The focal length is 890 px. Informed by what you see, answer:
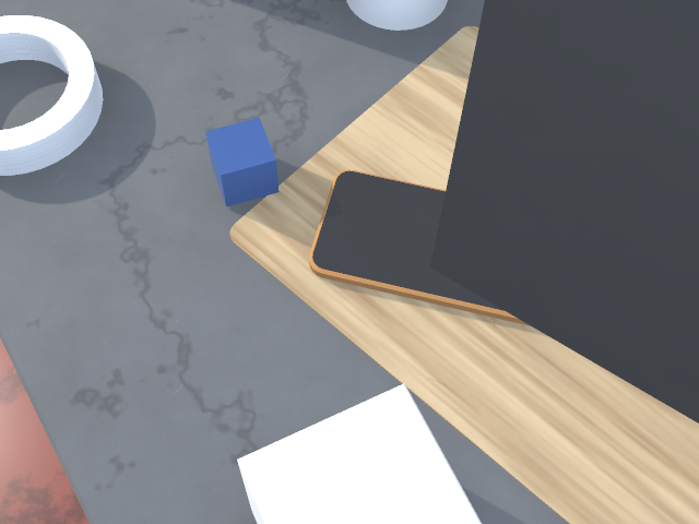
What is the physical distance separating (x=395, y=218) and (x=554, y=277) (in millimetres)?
211

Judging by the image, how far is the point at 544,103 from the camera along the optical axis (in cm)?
24.3

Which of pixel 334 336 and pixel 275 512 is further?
pixel 334 336

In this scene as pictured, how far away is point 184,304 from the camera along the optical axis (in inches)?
19.26

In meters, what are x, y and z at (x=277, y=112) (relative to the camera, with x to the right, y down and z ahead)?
(-0.045, -0.093, 0.556)

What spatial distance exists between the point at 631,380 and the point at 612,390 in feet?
0.49

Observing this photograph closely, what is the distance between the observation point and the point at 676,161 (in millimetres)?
230

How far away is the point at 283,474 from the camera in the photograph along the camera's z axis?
1.173ft

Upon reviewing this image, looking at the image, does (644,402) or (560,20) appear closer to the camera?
(560,20)

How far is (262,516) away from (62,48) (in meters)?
0.34

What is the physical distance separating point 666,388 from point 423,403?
0.555ft

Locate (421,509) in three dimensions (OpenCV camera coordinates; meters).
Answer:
(0.028, 0.098, 0.352)

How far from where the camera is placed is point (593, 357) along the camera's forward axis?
1.074ft

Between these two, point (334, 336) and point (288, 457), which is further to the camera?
point (334, 336)

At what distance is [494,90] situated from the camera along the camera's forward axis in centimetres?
25.1

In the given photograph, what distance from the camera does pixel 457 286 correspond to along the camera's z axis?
1.598ft

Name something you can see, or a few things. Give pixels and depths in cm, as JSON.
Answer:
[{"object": "block", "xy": [243, 162], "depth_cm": 49.6}]

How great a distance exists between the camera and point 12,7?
59.6 centimetres
